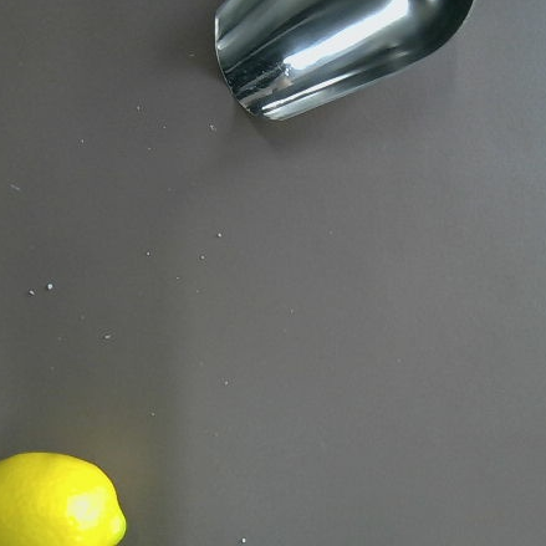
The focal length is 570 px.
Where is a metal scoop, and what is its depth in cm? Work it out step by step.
Pixel: (342, 23)
Edges: (214, 34), (454, 34)
Size in pixels = 454 − 214 = 240 px
Actual size ≈ 13.1 cm
Depth = focal length × actual size / size in pixels = 570 × 13.1 / 240 = 31.1 cm
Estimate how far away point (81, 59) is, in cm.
33.7
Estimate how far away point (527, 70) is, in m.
0.34
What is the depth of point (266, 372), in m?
0.34
